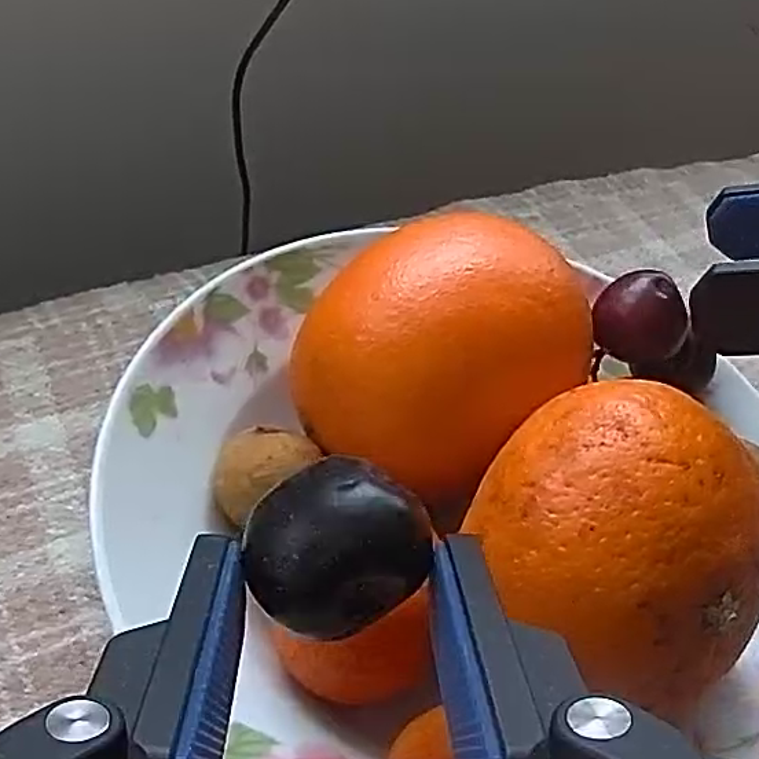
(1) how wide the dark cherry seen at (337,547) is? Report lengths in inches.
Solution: Around 1.0in across.
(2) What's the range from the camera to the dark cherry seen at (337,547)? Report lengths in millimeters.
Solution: It's about 113mm away.
